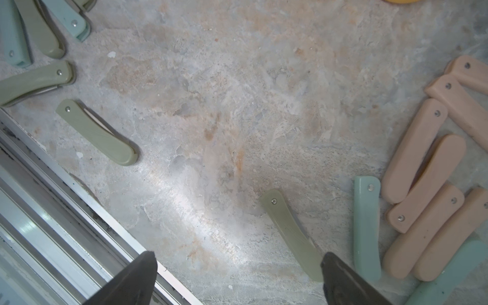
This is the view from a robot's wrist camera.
| the lone olive knife near (290, 235) offset left or right of the jaws | Right: 0.05 m |
| forward TCP travel left to the lone olive knife near (290, 235) | 0.06 m |
